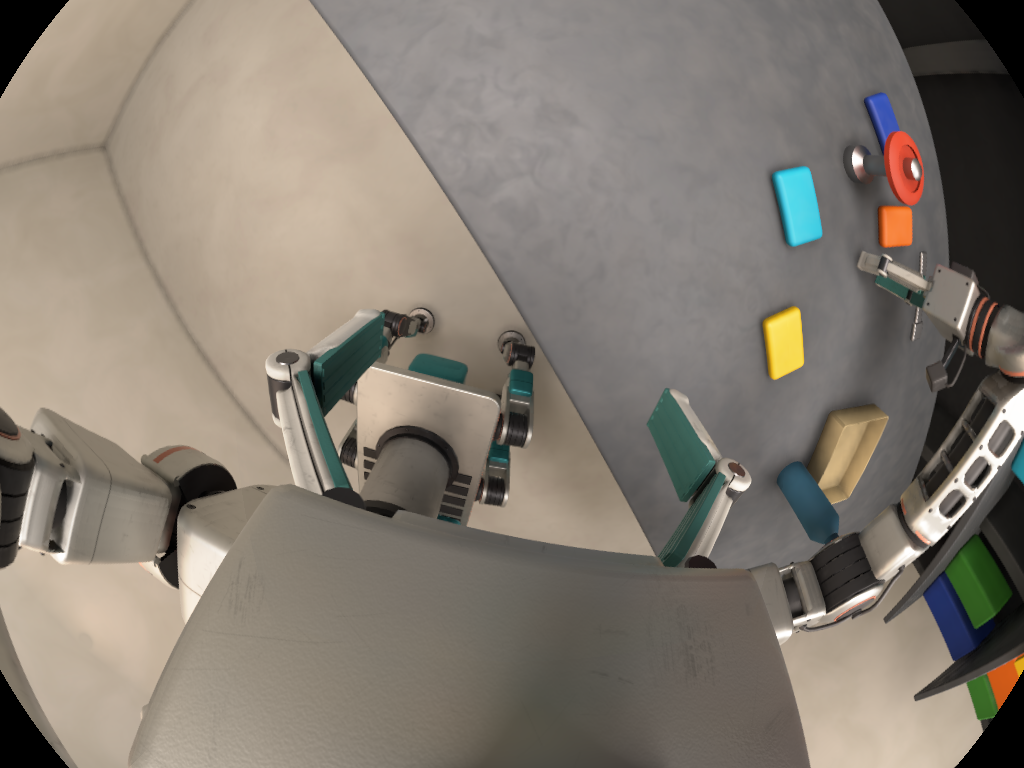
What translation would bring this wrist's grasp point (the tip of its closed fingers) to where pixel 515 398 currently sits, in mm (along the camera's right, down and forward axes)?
(2, 41, 665)

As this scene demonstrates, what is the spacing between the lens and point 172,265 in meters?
1.09

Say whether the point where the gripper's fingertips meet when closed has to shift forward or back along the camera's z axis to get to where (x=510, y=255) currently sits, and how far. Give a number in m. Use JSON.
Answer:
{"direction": "forward", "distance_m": 0.174}

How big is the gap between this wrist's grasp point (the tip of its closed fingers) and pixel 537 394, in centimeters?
114.4

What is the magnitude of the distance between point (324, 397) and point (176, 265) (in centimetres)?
191.9

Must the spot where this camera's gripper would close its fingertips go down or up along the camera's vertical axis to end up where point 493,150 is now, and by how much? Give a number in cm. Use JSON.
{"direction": "up", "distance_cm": 22.1}

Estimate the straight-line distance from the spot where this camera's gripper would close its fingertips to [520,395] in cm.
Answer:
67.3

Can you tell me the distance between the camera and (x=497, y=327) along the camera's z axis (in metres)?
1.19

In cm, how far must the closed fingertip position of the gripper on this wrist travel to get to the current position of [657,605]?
13.4

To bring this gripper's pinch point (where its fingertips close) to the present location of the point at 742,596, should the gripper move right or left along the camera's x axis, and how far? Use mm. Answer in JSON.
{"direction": "right", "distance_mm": 38}

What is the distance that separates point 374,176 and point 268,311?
71.6 cm

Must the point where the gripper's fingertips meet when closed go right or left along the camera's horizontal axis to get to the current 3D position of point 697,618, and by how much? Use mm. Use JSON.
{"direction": "right", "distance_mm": 25}

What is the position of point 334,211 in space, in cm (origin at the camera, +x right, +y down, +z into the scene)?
(-60.9, -59.2, 100.8)

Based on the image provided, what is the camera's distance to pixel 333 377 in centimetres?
12.1

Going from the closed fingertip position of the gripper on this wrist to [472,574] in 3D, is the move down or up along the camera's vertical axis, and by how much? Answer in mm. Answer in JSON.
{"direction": "down", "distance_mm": 34}

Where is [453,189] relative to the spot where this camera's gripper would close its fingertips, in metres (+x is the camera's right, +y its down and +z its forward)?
(-0.065, -0.188, 0.142)

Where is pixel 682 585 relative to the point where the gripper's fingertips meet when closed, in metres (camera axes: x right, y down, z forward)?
(0.024, 0.042, -0.122)

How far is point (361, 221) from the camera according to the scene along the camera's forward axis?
3.369ft

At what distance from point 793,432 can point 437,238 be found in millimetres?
1072

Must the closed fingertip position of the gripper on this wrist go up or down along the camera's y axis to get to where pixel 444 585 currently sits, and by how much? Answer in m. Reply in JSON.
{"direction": "down", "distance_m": 0.035}
